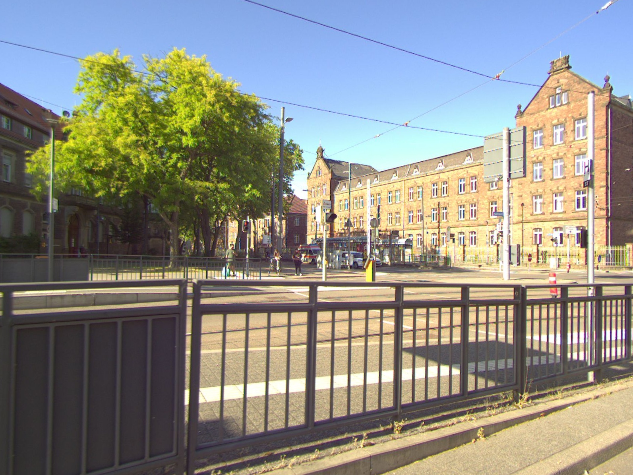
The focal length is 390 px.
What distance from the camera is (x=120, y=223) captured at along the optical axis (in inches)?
2038

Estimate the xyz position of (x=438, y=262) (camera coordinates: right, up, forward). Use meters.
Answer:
(11.55, -2.30, 37.45)

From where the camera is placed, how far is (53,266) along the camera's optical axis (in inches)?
439

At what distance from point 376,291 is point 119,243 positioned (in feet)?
176

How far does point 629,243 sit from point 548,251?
7598mm

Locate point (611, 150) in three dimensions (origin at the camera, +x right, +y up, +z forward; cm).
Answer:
(3218, 909, 4359)

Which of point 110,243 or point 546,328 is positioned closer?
point 546,328

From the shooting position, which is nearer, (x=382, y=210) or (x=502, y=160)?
(x=502, y=160)

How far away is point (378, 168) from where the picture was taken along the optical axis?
74894mm

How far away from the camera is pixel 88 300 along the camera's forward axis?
377 inches

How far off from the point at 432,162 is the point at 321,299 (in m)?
57.2

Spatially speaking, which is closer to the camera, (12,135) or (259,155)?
(259,155)

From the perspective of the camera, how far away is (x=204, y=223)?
110 feet

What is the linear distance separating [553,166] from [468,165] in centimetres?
1062

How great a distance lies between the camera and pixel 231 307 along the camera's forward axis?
30.7 feet

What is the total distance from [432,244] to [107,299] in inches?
2106

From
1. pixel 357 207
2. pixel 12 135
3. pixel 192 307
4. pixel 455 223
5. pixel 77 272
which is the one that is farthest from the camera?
pixel 357 207

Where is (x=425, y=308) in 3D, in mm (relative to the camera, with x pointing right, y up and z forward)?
(2687, -1676, 9695)

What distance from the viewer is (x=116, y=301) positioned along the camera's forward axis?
989 centimetres

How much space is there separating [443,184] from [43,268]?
190ft

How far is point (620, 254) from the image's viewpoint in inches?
1597

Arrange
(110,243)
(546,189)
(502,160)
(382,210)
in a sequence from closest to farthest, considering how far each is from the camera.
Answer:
(502,160) → (546,189) → (110,243) → (382,210)

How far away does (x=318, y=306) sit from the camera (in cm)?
969
